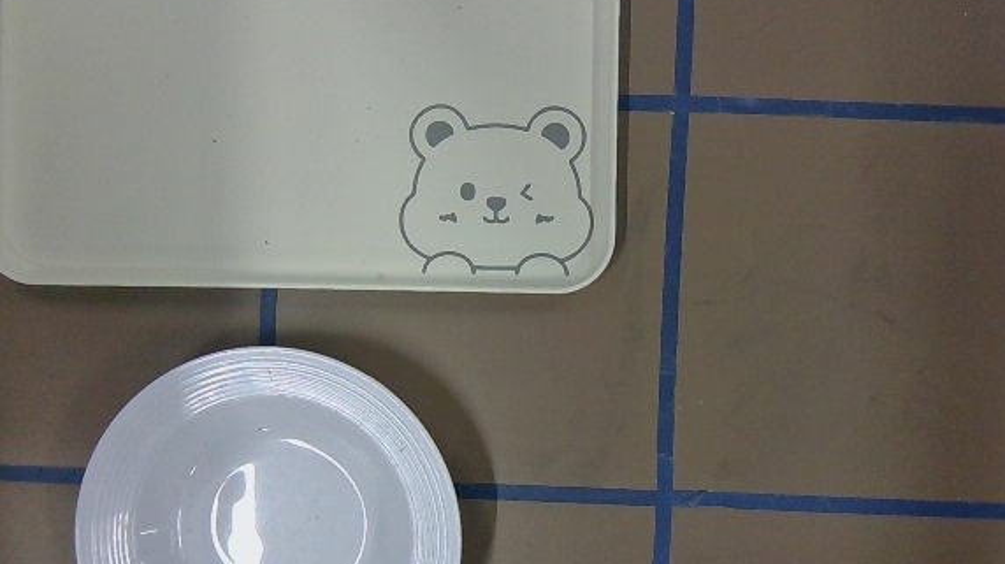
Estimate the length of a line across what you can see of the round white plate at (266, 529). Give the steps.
True size ≈ 22.2 cm
Edge pixels: (77, 548), (457, 502)
Apparent size = √((457 − 77)² + (548 − 502)²) = 383 px
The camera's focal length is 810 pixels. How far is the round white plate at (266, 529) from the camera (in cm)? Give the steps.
Distance from the camera = focal length × true size ÷ apparent size = 810 × 22.2 ÷ 383 = 47.0 cm
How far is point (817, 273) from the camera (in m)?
0.490
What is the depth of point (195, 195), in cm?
48.9
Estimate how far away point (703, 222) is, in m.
0.489
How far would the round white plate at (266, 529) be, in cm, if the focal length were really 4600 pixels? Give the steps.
Distance from the camera = focal length × true size ÷ apparent size = 4600 × 22.2 ÷ 383 = 266.6 cm
